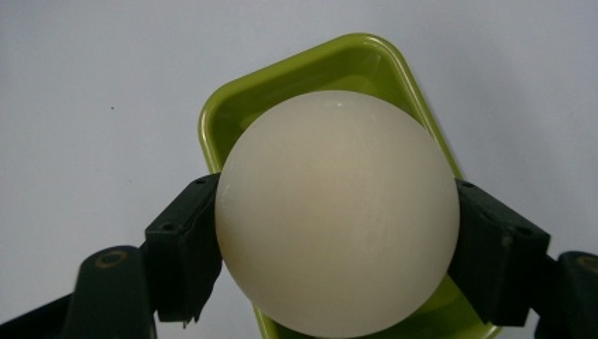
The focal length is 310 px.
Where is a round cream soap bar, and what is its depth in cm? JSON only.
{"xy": [337, 201], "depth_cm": 6.8}
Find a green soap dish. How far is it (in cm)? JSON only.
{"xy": [356, 64], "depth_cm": 13.7}
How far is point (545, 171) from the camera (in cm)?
14.4
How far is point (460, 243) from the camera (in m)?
0.08
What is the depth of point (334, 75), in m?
0.14
